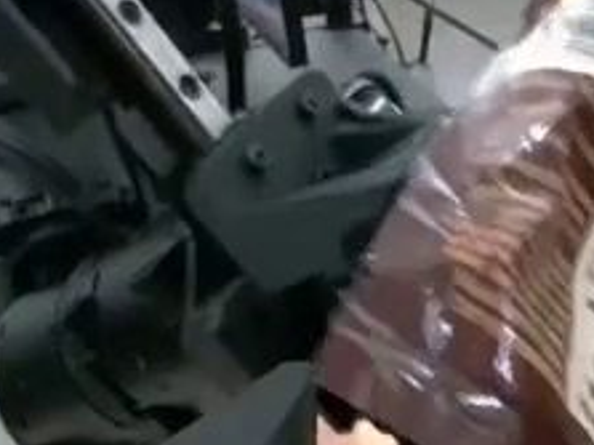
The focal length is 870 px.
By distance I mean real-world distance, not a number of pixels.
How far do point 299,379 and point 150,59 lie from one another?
0.118 metres

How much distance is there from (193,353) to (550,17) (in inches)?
4.65

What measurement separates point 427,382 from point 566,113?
1.80 inches

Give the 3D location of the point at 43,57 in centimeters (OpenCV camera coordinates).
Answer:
(-5.0, -3.3, 18.4)

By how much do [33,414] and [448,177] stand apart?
18.6 cm

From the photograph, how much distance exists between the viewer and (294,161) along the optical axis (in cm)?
20.1

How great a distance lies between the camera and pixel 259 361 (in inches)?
8.29

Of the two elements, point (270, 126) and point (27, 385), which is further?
point (27, 385)

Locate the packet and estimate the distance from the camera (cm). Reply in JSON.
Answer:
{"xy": [574, 254], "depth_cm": 11.9}

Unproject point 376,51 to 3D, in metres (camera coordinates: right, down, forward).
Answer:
(0.124, -0.257, 1.313)

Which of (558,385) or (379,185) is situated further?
(379,185)

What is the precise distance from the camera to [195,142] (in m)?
0.203

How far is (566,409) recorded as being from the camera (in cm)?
11.1

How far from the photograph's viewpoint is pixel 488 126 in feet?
0.425

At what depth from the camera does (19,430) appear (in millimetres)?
276

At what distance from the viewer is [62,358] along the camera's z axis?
9.88 inches

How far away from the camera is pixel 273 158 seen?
0.198m

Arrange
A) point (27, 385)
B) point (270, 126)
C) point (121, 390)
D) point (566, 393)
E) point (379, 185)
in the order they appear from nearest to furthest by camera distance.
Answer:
point (566, 393), point (379, 185), point (270, 126), point (121, 390), point (27, 385)
